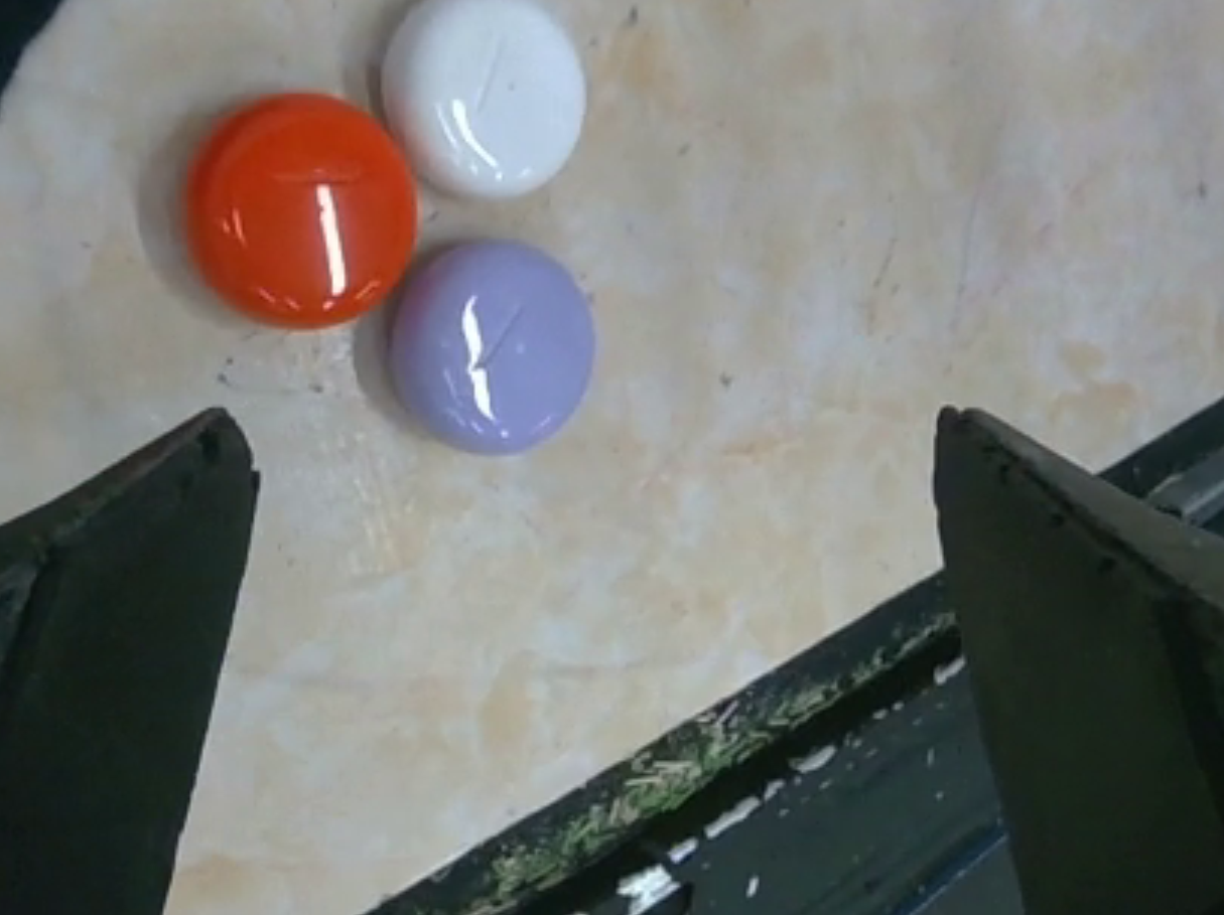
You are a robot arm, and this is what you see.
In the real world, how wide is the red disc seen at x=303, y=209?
4.7 centimetres
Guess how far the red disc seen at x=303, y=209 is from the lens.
23.6 centimetres
